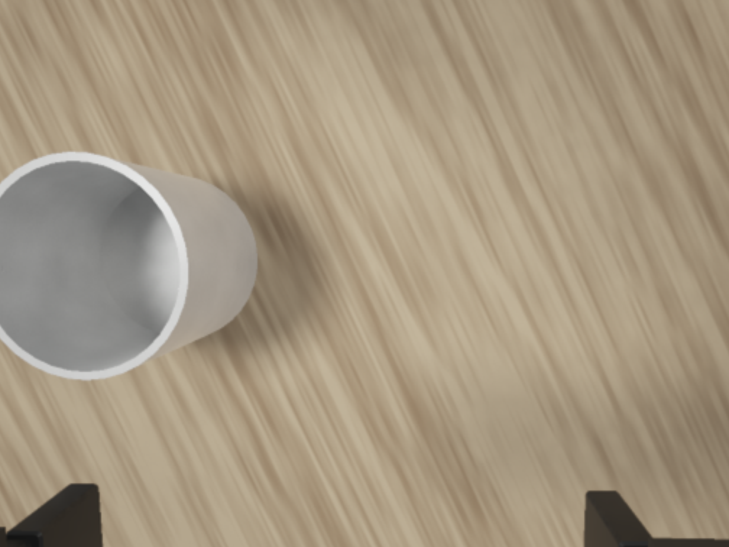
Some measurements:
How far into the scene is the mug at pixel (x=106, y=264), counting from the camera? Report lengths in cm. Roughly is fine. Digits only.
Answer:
28
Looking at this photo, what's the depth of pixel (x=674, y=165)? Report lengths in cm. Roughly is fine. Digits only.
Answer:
25
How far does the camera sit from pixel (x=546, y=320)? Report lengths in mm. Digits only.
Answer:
261
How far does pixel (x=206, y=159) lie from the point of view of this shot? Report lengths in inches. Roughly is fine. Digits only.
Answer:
11
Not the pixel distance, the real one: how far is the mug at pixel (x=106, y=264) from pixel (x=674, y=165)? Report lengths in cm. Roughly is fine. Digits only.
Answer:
28
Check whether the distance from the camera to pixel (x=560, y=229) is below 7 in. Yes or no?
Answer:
No
